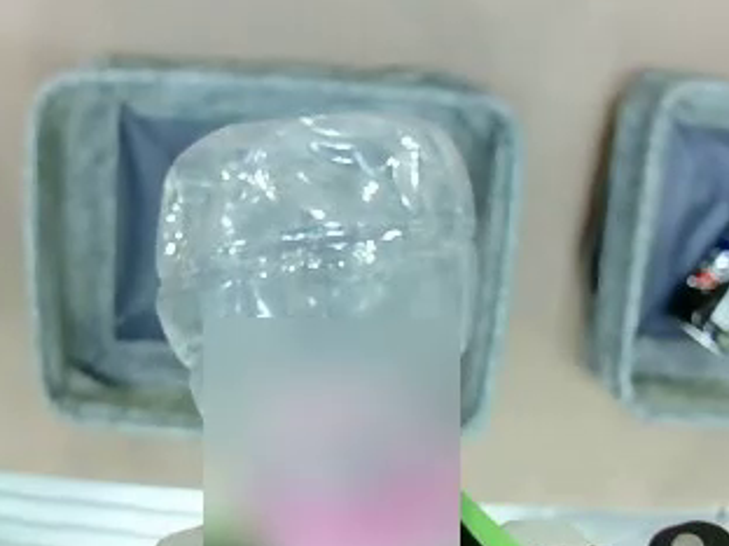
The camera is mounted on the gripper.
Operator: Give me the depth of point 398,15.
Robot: 53.6cm.
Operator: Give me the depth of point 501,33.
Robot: 54.5cm.
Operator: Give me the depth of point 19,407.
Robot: 58.8cm.
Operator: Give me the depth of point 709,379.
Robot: 60.8cm.
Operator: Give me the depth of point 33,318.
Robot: 48.5cm.
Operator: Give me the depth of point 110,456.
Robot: 60.5cm.
